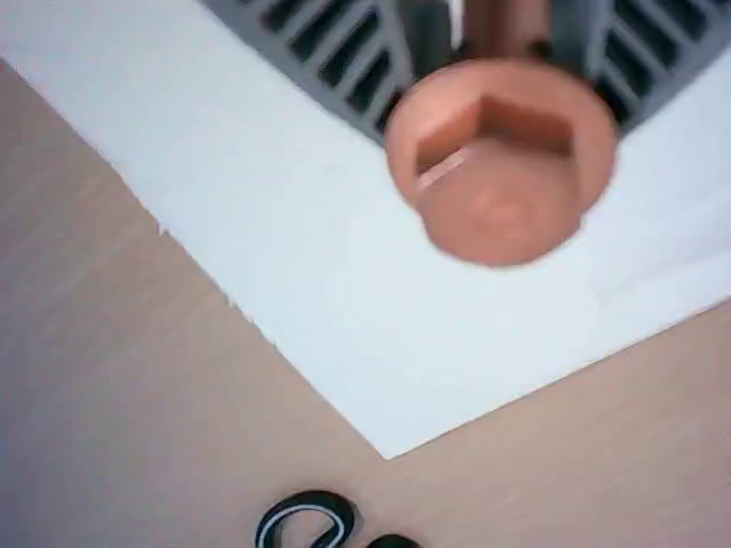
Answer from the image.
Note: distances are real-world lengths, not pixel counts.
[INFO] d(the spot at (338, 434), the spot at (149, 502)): 111 mm
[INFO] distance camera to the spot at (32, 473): 277 mm
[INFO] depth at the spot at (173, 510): 280 mm
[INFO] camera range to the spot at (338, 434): 266 mm
